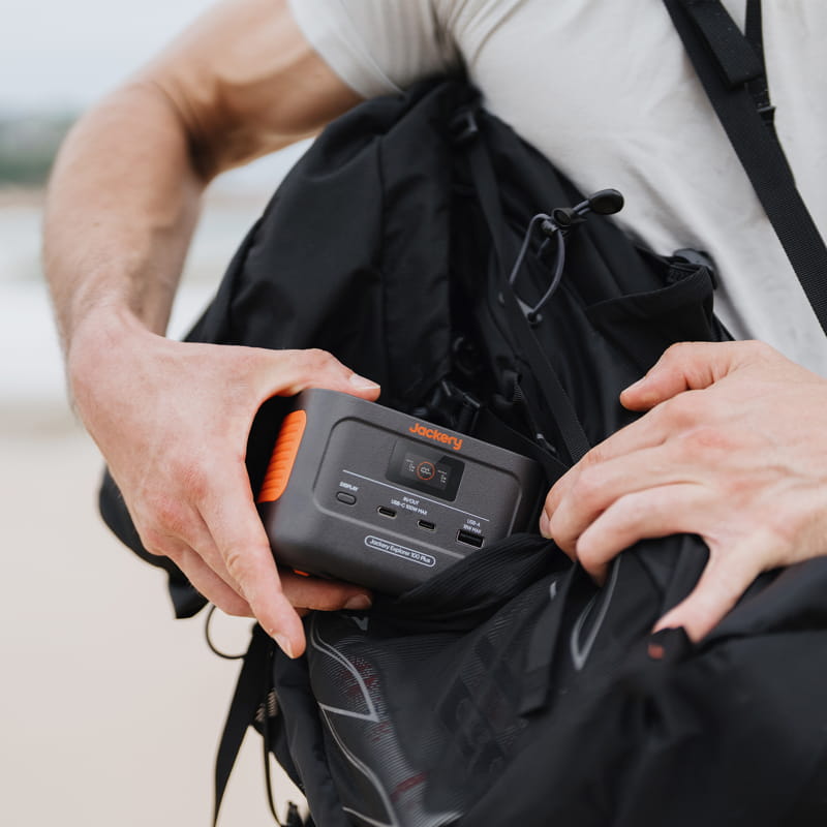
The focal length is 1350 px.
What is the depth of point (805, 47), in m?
0.662
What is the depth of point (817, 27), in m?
0.658
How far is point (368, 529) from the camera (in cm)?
60.9
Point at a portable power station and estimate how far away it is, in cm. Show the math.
Pixel: (386, 492)
Opposite edges: (262, 486), (539, 504)
Span in pixels = sqrt((539 - 262)^2 + (504 - 486)^2) = 278 px
Real span ≈ 12.6 cm
Depth = focal length * real span / span in pixels = 1350 * 12.6 / 278 = 61.2 cm
